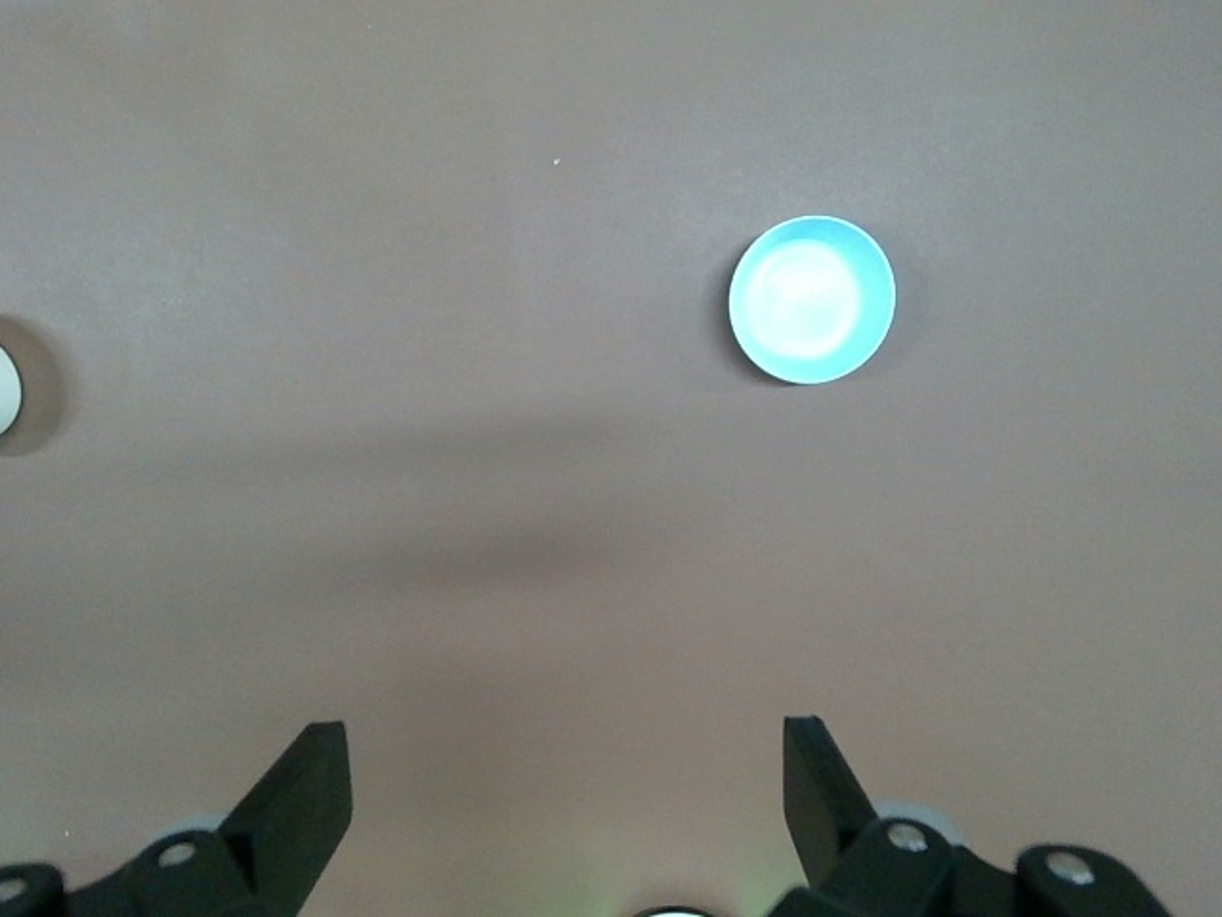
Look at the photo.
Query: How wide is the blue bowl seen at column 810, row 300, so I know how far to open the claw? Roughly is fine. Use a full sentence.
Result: The estimated width of the blue bowl seen at column 810, row 300 is 12 centimeters.
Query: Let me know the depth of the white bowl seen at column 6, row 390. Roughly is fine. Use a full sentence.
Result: The white bowl seen at column 6, row 390 lies at roughly 61 centimeters from the camera.
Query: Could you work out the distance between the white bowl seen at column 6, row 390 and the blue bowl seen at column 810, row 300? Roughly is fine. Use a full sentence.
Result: Going straight from the white bowl seen at column 6, row 390 to the blue bowl seen at column 810, row 300 covers 67 centimeters.
